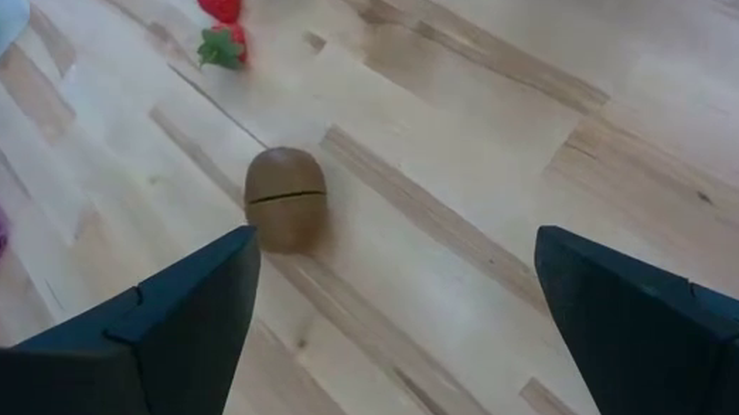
Question: Edge to edge, how wide is the strawberry at (222, 48)?
A) 3.1 cm
B) 1.5 cm
C) 0.8 cm
D) 0.4 cm
Answer: A

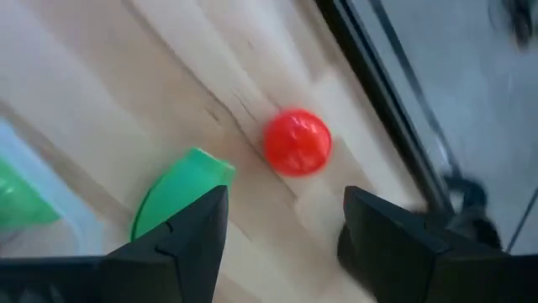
Question: Edge to edge, how wide is the red ball?
A) 8.9 cm
B) 5.3 cm
Answer: B

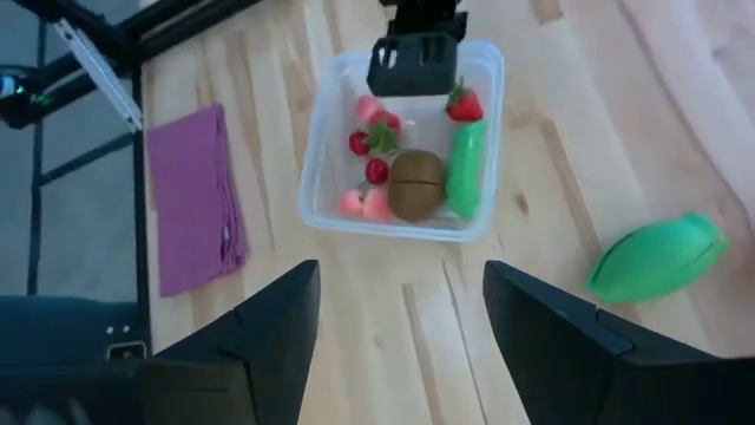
Question: Edge to edge, how wide is the brown kiwi-like ball?
A) 2.4 cm
B) 5.0 cm
Answer: B

